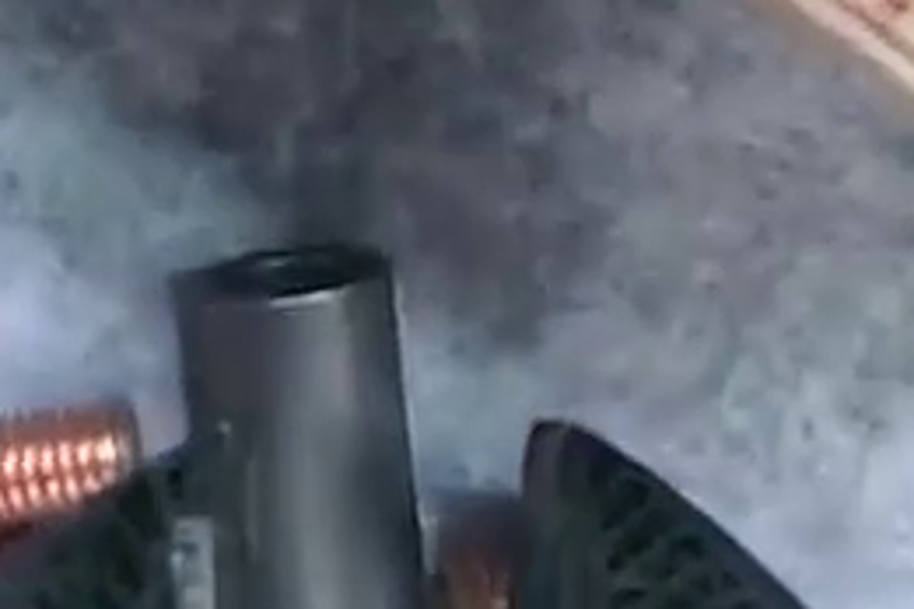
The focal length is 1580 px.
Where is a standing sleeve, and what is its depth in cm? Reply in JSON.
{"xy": [292, 390], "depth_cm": 10.9}
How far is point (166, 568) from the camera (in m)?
0.11
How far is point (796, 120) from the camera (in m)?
0.13
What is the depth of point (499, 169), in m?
0.13
